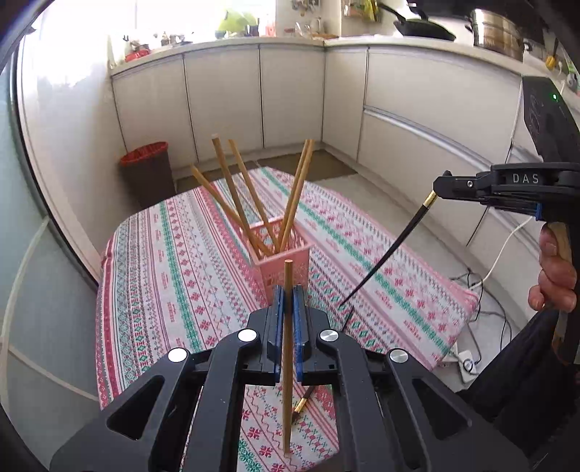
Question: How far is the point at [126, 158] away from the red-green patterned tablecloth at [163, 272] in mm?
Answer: 867

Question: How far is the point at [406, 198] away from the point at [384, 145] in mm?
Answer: 267

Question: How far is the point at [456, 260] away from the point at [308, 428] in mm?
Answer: 846

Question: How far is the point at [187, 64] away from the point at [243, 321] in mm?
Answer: 1173

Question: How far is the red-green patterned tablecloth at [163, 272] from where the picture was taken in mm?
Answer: 366

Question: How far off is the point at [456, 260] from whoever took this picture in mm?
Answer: 715

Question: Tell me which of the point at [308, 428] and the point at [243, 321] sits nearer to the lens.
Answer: point at [308, 428]

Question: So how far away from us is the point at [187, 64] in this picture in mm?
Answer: 771

